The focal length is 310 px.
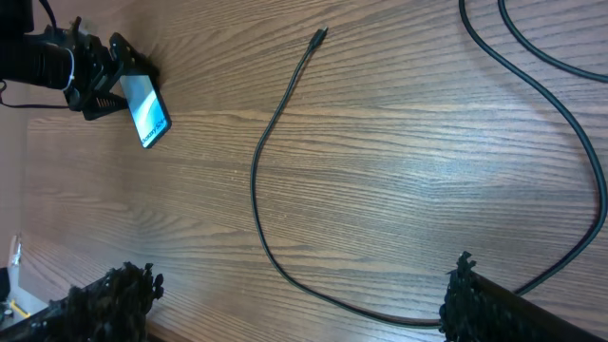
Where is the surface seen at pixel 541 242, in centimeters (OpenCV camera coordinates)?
(20.3, 6.2, 25.7)

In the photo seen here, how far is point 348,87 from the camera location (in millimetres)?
346

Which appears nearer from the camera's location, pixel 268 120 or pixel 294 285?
pixel 294 285

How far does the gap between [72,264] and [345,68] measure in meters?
0.684

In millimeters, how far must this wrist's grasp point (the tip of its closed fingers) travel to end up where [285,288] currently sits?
309

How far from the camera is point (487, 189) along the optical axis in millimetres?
277

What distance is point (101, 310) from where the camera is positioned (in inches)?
2.81

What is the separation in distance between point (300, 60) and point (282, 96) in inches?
1.93

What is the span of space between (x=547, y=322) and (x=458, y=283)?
29mm

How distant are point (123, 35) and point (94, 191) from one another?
30.6cm

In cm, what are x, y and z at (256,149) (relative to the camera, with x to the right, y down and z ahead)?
(-5.8, -2.6, 40.4)

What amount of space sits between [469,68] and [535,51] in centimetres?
5.0

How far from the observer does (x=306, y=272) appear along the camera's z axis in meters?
0.368

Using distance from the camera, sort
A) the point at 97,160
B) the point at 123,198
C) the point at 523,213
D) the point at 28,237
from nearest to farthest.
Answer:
the point at 523,213, the point at 123,198, the point at 97,160, the point at 28,237

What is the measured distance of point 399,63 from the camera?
319mm

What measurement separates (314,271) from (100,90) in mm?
398

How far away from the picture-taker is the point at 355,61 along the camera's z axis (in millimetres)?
343

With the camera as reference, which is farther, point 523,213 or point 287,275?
point 287,275

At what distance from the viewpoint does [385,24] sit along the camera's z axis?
1.074ft

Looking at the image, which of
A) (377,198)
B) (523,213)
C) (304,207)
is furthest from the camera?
(304,207)

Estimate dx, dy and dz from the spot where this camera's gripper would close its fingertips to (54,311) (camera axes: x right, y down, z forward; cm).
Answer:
(-5.0, -0.6, -3.2)

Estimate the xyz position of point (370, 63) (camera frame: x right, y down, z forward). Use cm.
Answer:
(7.6, -11.5, 33.4)

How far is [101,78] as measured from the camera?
0.429 metres

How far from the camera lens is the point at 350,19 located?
347 millimetres

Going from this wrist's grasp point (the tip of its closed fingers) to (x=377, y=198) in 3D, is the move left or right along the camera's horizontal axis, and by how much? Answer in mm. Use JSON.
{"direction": "right", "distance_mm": 81}

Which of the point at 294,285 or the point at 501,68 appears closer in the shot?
the point at 501,68

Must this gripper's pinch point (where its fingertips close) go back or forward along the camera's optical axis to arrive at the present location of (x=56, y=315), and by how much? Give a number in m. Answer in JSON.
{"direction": "back", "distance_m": 0.034}
